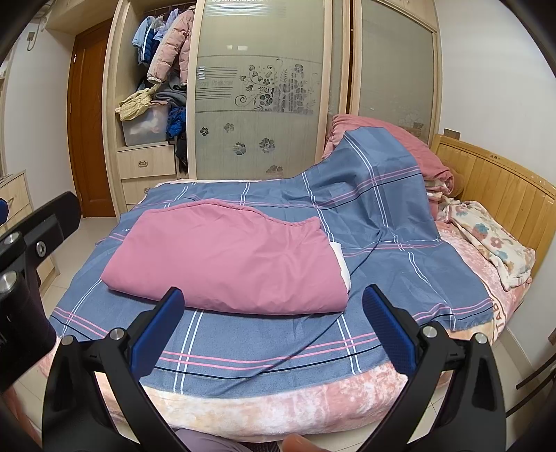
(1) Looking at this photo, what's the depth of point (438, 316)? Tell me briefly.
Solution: The camera is separated from point (438, 316) by 0.376 meters.
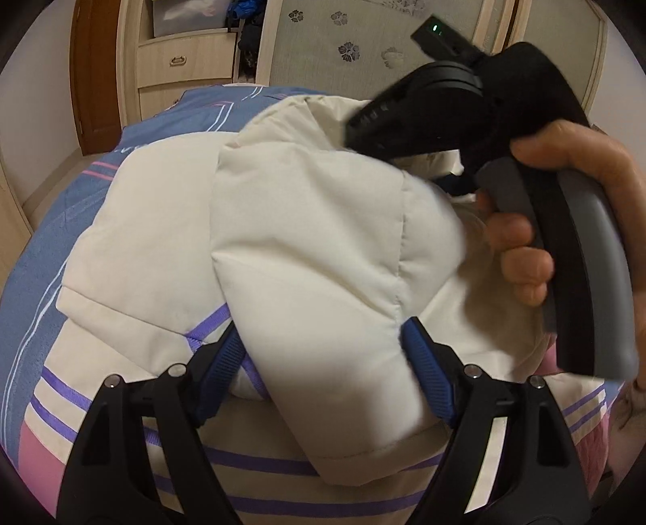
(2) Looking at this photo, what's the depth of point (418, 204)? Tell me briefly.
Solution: The camera is separated from point (418, 204) by 0.115 meters.
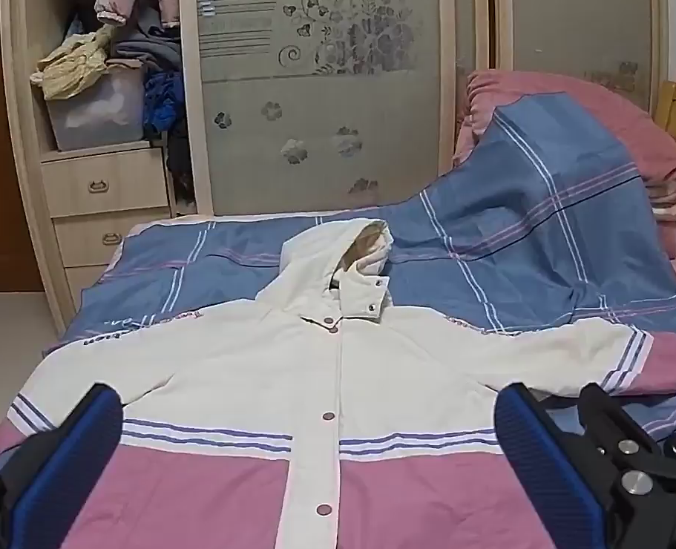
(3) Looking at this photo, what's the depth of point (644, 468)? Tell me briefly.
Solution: The camera is separated from point (644, 468) by 0.093 meters.
